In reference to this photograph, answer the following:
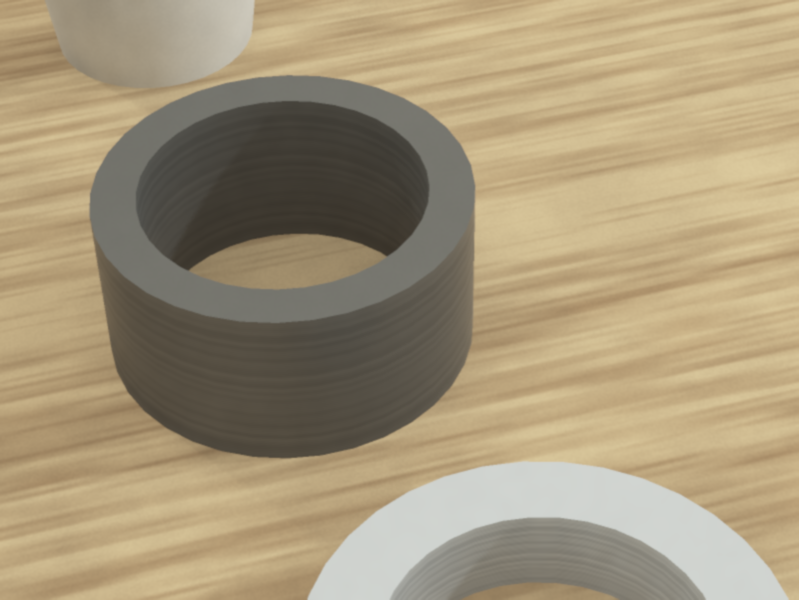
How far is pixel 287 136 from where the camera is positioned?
524 mm

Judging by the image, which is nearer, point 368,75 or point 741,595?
point 741,595

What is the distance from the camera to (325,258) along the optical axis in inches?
21.28

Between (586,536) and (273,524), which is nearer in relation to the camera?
(586,536)

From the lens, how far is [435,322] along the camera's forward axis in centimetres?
47.8

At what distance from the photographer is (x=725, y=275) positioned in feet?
1.748

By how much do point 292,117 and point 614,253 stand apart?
100 millimetres

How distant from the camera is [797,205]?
21.84 inches

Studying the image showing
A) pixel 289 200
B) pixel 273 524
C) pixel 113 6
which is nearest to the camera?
pixel 273 524

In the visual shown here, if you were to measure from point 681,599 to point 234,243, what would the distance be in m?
0.181

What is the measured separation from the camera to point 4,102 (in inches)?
23.50

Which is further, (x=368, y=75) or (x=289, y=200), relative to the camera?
(x=368, y=75)

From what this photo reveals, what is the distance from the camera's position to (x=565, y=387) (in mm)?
502

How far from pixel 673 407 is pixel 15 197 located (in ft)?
0.678

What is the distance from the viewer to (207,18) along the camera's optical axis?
588 millimetres

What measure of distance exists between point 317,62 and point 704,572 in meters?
0.250

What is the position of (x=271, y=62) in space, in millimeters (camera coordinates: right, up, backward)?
(-42, 77, -611)

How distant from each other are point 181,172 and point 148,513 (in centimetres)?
9.8

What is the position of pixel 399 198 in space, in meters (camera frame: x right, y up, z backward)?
(0.000, 0.028, -0.521)

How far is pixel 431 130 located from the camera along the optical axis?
0.505 m

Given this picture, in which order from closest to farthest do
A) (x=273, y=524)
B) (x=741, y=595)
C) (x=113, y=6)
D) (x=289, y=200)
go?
1. (x=741, y=595)
2. (x=273, y=524)
3. (x=289, y=200)
4. (x=113, y=6)

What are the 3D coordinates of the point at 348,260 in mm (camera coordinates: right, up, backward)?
(-15, 11, -540)

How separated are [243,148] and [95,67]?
0.098 meters
